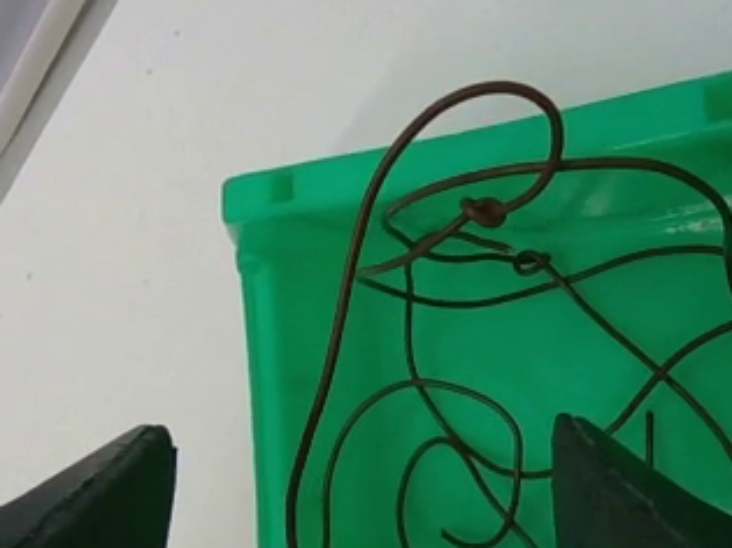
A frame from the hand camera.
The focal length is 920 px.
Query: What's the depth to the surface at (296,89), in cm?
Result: The camera is 29.8 cm from the surface at (296,89).
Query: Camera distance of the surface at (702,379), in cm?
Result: It's roughly 20.9 cm from the lens.
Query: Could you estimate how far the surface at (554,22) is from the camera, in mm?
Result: That's 248 mm.
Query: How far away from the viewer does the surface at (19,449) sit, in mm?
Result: About 366 mm.
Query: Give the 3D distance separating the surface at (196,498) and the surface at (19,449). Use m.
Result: My estimate is 0.100 m.
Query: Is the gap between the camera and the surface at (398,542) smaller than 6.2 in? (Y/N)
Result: N
